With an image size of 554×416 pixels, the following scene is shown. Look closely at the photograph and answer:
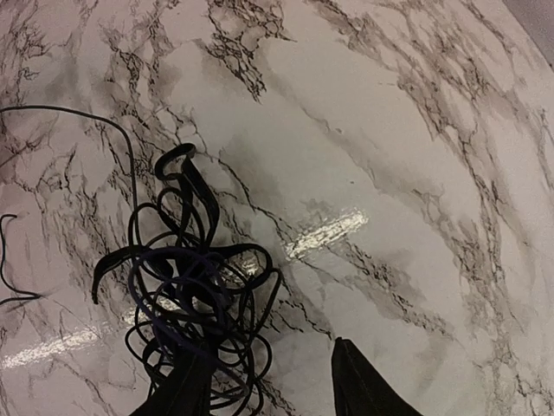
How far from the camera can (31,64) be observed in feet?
0.644

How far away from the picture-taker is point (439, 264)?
164 mm

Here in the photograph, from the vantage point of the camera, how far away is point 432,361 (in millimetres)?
152

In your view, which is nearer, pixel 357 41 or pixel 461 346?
pixel 461 346

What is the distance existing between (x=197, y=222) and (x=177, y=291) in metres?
0.042

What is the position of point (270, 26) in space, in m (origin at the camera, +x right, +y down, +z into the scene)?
(0.000, -0.133, 0.196)

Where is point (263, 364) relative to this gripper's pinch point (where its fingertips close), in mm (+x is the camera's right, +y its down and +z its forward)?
(-5, 38, 61)

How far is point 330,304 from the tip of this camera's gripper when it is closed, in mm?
75

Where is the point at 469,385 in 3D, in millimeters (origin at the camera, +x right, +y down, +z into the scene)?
(137, 123, 148)

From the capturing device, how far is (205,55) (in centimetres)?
19.1

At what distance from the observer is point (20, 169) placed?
0.177 meters

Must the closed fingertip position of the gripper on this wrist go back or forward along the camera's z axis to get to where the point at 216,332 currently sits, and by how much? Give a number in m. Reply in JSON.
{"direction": "forward", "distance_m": 0.054}

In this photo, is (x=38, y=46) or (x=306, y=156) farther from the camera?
(x=38, y=46)

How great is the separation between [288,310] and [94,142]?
0.168 meters

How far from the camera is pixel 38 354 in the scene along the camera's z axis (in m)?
0.151

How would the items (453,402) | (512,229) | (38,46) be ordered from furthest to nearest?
(38,46)
(512,229)
(453,402)

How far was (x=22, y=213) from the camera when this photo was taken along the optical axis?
0.170 m

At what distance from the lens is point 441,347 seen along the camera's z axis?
154mm

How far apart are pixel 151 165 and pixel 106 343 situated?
11.7 centimetres

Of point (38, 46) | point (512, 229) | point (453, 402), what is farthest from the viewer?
point (38, 46)

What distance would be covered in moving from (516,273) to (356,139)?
15.5cm

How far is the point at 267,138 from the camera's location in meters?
0.178

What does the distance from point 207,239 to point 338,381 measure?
0.106 metres

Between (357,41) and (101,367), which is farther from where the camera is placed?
(357,41)

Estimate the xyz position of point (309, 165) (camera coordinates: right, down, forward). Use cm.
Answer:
(2.3, -2.4, 17.5)

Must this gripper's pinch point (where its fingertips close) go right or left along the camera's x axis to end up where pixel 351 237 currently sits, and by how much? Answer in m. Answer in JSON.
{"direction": "right", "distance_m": 0.046}

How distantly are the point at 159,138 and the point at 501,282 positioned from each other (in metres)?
0.252
